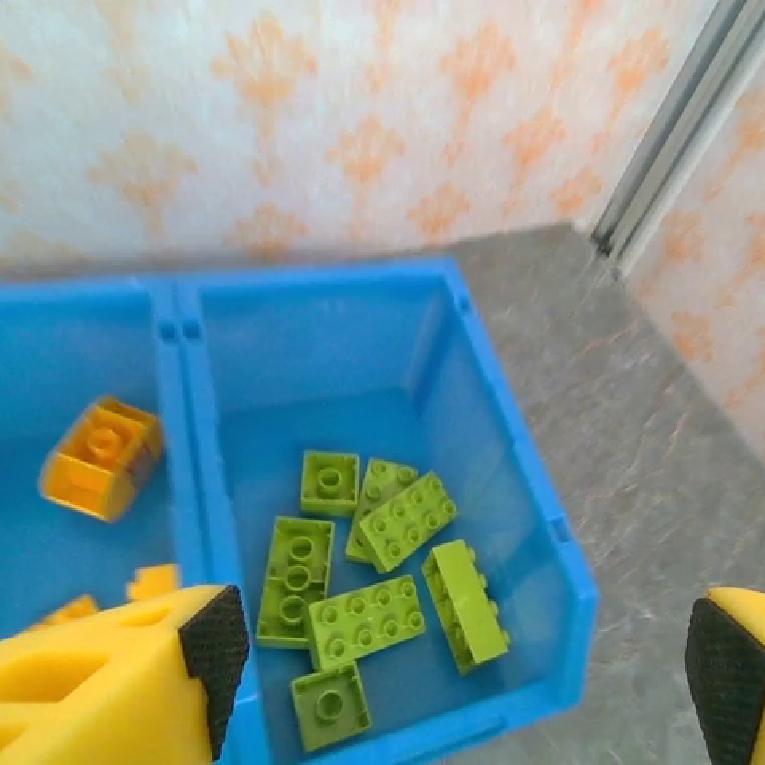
Query: The orange brick at (101,458) — how far ahead of the fingertips along the approach axis?
Result: Roughly 20.0 centimeters.
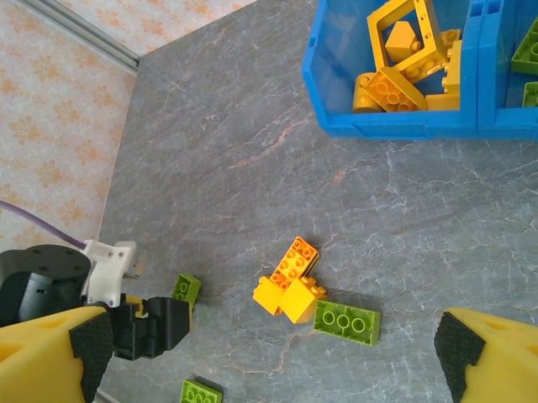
Query: The blue bin at (403,122) — how far ahead of the fingertips along the approach axis?
Result: Roughly 24.3 centimeters.
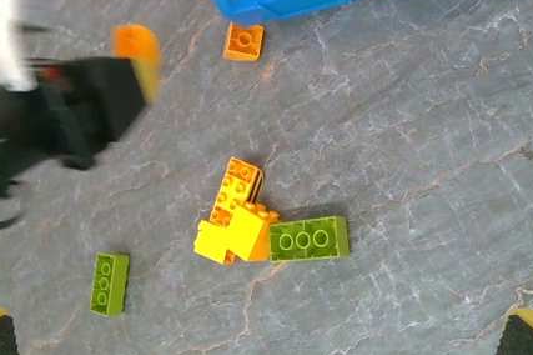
Query: The green brick at (310,239) — how far ahead of the fingertips along the approach axis?
Result: Roughly 25.1 centimeters.
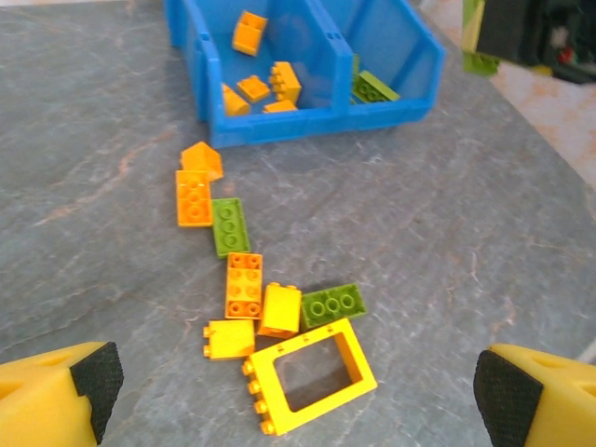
Query: The bin at (279,126) — how far ahead of the fingertips along the approach axis?
Result: Roughly 34.9 centimeters.
